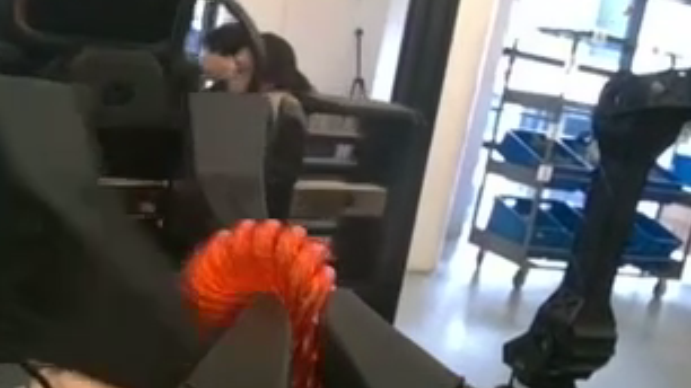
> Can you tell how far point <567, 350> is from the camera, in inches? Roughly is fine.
32
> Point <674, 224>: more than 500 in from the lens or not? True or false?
false
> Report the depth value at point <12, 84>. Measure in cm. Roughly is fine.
14
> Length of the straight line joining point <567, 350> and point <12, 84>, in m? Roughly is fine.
0.75
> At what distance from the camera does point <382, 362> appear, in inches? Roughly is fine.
3
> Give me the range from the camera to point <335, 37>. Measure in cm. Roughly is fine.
470
